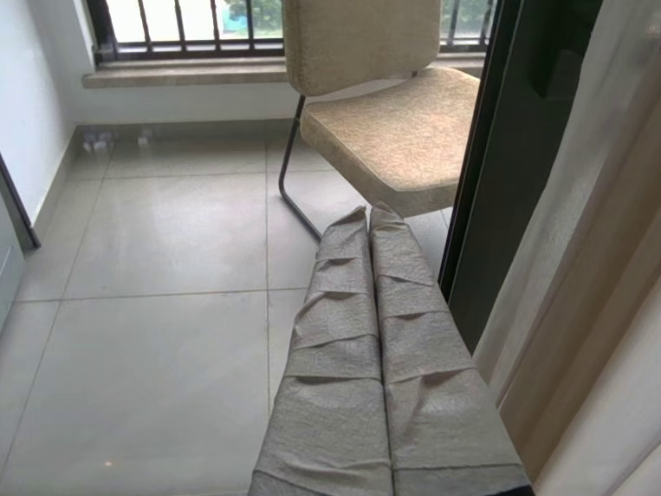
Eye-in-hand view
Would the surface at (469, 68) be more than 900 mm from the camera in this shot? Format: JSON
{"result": true}
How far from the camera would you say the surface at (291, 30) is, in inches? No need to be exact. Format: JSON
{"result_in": 60}
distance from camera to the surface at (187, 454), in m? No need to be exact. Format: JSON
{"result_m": 1.24}
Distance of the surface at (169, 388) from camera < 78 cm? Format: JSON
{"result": false}
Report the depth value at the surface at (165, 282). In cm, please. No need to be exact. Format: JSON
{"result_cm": 162}
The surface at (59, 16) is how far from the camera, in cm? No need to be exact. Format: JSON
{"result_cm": 183}
